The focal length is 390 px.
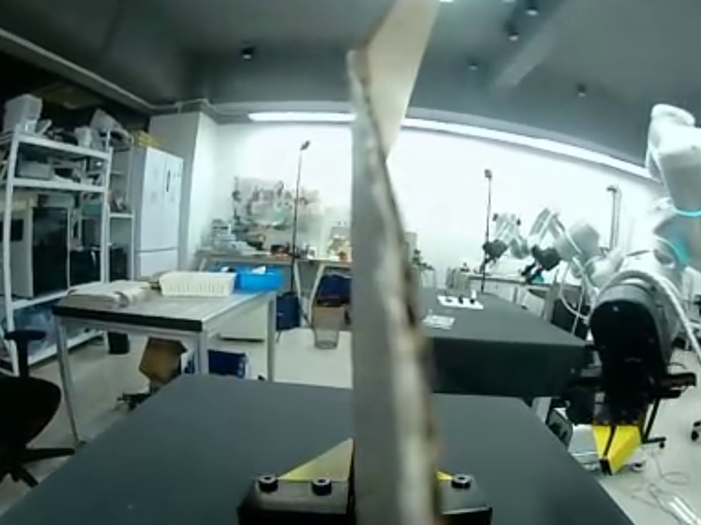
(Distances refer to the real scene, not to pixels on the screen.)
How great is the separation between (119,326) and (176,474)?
1069 mm

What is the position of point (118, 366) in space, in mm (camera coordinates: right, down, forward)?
(-1773, 737, 2464)

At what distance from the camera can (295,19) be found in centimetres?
326.9

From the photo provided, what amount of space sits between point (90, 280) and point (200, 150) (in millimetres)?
2140

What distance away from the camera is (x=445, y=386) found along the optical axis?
111.2 cm

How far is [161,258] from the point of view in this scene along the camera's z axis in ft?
12.366

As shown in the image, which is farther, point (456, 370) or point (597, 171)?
point (597, 171)

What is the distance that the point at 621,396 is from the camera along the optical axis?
0.275 meters

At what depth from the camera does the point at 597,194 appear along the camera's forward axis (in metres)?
4.561

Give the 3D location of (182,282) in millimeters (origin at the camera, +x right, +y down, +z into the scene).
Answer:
(-786, 79, 1682)

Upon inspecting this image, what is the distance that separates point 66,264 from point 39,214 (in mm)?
490

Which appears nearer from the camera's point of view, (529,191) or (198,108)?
(198,108)

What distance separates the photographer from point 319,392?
2.236 feet

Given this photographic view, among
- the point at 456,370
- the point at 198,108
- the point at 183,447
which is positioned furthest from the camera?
the point at 198,108

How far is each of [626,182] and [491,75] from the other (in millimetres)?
2735

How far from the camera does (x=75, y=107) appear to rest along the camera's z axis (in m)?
2.969

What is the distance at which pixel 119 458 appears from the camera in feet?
1.279
